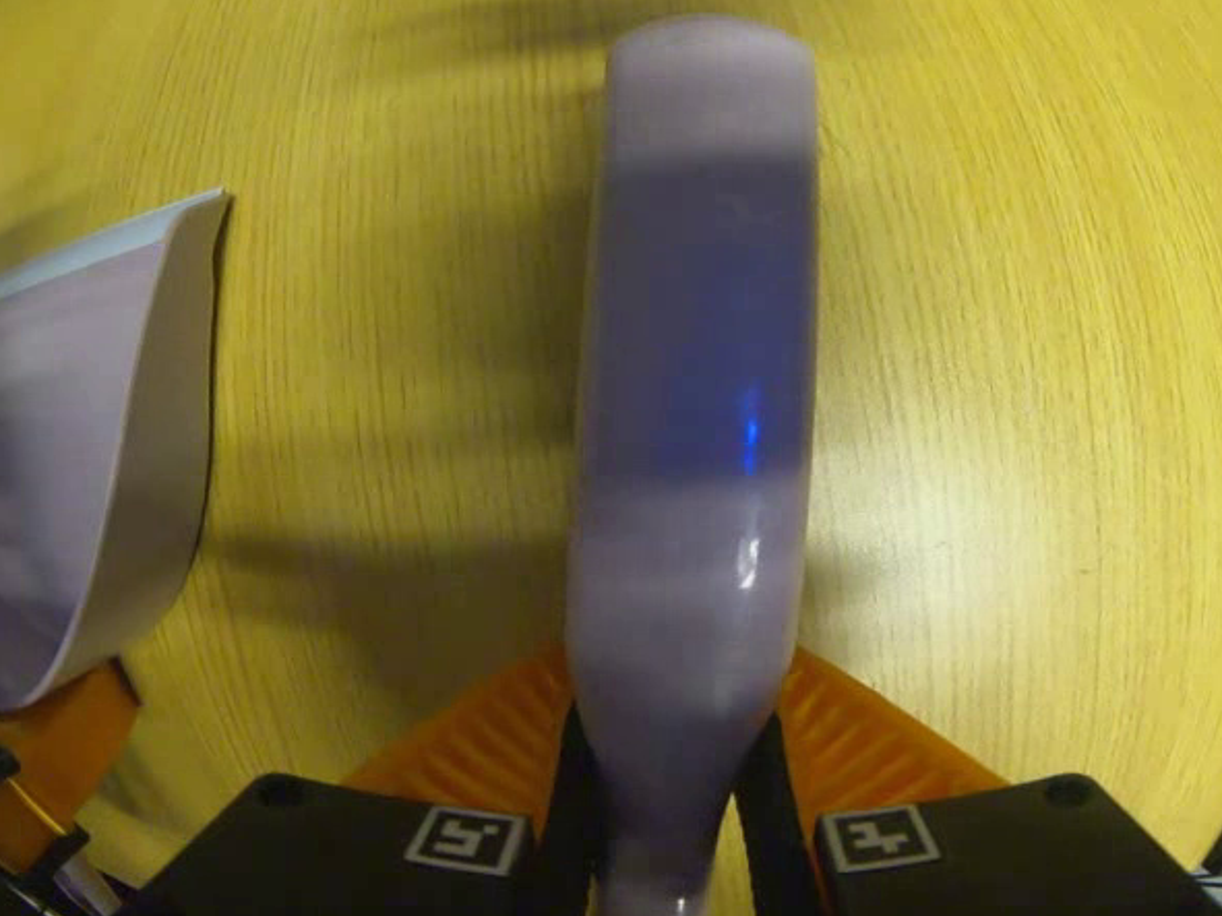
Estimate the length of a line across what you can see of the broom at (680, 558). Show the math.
True span ≈ 3.6 cm
Opposite edges: (572, 551), (801, 566)
Span in the image = √((801 − 572)² + (566 − 551)²) = 229 px
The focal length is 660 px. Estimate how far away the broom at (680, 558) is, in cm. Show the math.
Depth = focal length × true span ÷ span in the image = 660 × 3.6 ÷ 229 = 10.4 cm
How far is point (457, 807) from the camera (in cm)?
6.8
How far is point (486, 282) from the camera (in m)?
0.154
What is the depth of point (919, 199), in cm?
14.6
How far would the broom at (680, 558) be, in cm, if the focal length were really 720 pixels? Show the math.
Depth = focal length × true span ÷ span in the image = 720 × 3.6 ÷ 229 = 11.3 cm
